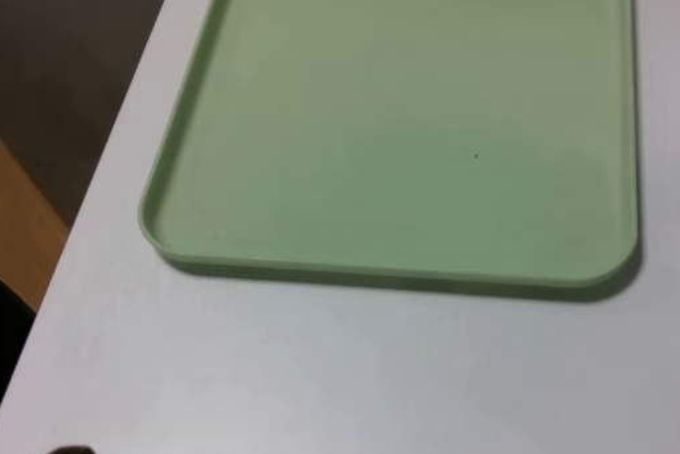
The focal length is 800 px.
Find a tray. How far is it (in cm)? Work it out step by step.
Position in the image: (396, 123)
Edge pixels: (164, 137), (635, 137)
Span in the image = 635 - 164 = 471 px
True span ~ 25.5 cm
Depth = focal length * true span / span in the image = 800 * 25.5 / 471 = 43.3 cm
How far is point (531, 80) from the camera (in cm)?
46.5
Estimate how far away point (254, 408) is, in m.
0.371
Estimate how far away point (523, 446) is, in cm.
35.8
